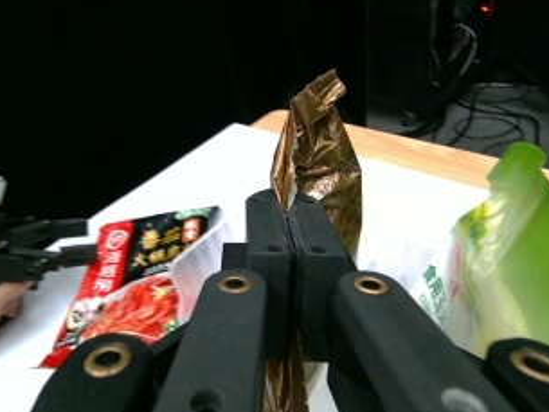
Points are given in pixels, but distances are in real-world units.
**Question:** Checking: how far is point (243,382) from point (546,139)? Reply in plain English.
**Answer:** Approximately 175.8 cm.

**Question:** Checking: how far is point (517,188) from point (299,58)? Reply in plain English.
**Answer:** Approximately 146.1 cm.

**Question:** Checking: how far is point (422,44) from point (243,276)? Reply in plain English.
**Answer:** Approximately 157.3 cm.

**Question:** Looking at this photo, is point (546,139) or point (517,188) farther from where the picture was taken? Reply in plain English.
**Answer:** Point (546,139).

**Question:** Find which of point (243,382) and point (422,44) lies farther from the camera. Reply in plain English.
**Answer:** Point (422,44) is further.

